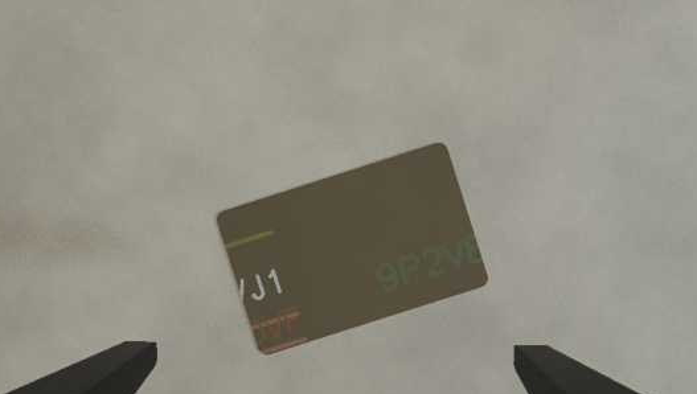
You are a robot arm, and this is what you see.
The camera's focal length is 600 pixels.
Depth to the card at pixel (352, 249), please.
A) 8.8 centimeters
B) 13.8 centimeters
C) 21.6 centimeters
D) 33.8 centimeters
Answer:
C
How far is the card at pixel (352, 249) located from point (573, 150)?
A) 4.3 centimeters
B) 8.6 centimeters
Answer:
B
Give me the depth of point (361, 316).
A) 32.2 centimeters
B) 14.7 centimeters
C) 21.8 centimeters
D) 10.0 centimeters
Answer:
C
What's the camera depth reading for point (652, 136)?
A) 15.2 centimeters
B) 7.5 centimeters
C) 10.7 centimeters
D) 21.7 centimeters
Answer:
D
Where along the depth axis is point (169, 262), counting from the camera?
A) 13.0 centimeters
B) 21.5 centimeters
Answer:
B
